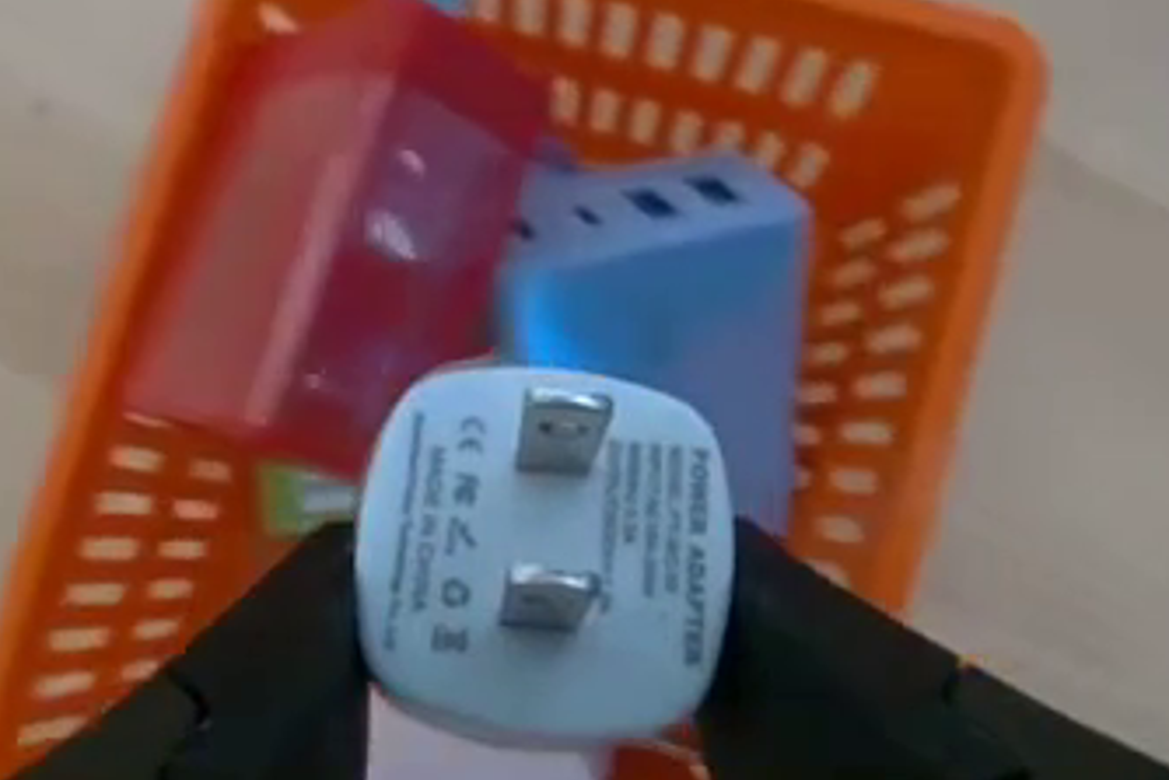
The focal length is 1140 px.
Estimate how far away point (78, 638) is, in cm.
16.3
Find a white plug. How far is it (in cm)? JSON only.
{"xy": [551, 547], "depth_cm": 9.0}
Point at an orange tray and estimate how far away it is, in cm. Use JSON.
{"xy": [911, 183], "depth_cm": 17.0}
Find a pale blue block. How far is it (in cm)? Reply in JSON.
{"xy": [666, 285], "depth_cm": 15.2}
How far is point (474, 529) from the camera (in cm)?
9.1
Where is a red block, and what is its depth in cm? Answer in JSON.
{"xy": [351, 215], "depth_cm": 13.5}
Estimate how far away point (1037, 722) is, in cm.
6.7
